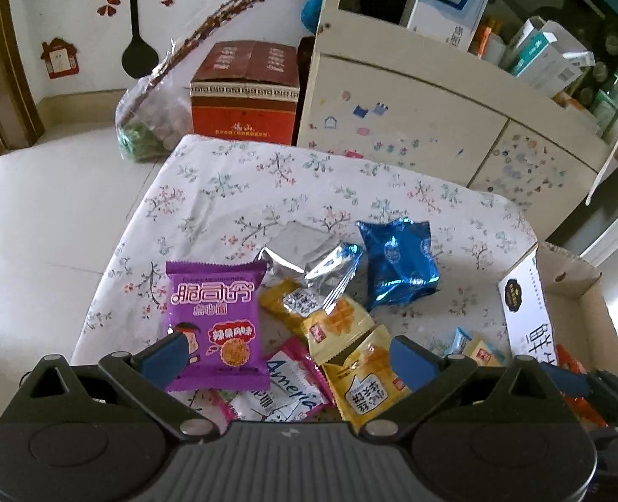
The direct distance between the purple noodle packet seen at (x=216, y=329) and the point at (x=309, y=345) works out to 7.6 cm.
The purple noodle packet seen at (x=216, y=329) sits 23.4 cm from the camera.
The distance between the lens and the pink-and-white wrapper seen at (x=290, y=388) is 22.8 cm.
